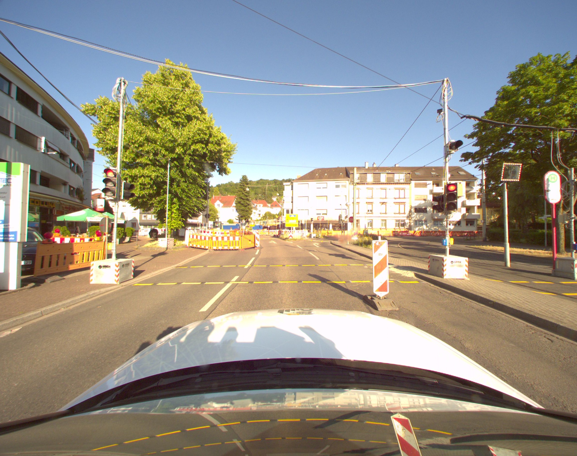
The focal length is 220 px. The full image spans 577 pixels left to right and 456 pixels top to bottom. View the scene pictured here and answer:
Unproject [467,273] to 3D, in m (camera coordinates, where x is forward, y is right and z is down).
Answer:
(7.43, 6.01, 1.59)

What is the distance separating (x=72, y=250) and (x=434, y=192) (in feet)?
183

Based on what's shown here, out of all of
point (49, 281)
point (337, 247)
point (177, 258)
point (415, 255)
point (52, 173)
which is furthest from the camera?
point (52, 173)

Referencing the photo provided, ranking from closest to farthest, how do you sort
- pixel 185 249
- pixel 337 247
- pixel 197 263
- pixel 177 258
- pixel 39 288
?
1. pixel 39 288
2. pixel 197 263
3. pixel 177 258
4. pixel 185 249
5. pixel 337 247

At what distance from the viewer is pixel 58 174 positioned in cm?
1944

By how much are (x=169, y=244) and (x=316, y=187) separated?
126 feet

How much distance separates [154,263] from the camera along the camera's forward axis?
9699 millimetres

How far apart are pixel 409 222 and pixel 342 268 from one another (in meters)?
45.2

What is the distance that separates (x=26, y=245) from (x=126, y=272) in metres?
2.21

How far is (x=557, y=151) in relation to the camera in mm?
13651

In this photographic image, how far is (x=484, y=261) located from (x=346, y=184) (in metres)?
38.6

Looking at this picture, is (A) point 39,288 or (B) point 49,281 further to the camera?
(B) point 49,281

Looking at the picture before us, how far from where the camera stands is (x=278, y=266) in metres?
8.71

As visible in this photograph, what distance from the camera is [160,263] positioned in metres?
9.63

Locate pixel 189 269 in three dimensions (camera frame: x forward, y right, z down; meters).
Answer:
(8.40, -3.99, 1.64)

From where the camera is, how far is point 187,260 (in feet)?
35.4

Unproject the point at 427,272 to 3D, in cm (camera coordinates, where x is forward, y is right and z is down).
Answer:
(693, 433, 146)

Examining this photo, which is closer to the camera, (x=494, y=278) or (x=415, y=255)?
(x=494, y=278)

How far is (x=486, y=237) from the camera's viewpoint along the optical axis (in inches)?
997

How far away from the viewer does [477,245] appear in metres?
21.1

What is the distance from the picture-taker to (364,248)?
15.4 metres

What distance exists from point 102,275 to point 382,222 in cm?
4817

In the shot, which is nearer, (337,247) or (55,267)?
(55,267)
